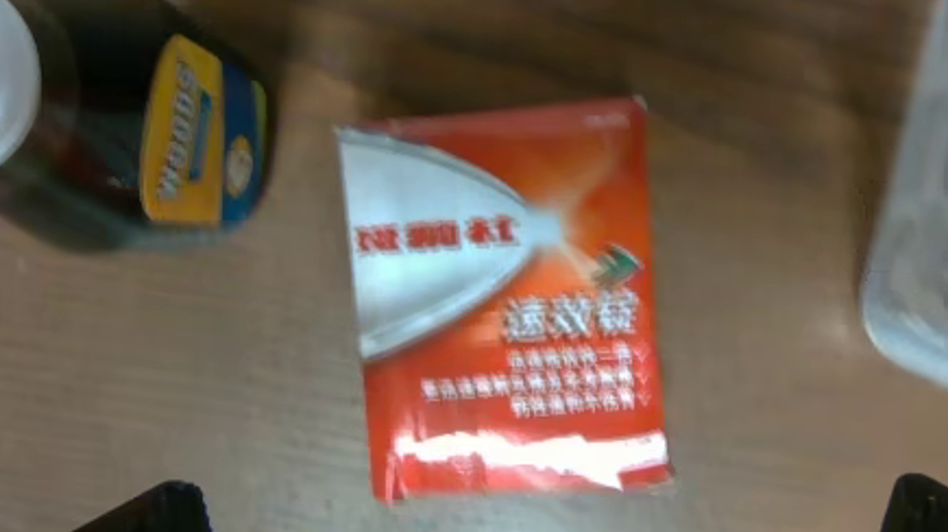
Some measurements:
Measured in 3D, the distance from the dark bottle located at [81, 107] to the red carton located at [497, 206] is eight centimetres.
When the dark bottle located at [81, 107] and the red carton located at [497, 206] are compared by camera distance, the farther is the red carton.
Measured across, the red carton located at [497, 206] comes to six centimetres.
